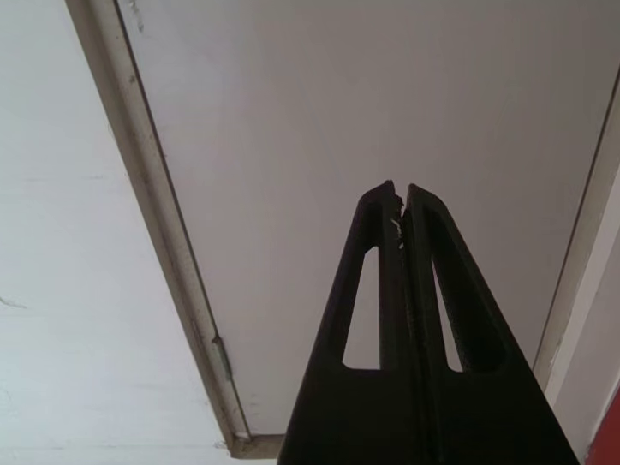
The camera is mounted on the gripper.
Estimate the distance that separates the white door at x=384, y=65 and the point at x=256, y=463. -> 81.8 centimeters
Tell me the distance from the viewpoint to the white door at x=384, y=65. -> 57.3 centimeters
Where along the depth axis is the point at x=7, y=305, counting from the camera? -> 80.3 centimeters
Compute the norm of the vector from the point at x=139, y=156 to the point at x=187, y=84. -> 11.4 centimeters
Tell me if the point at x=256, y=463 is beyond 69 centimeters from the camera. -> yes
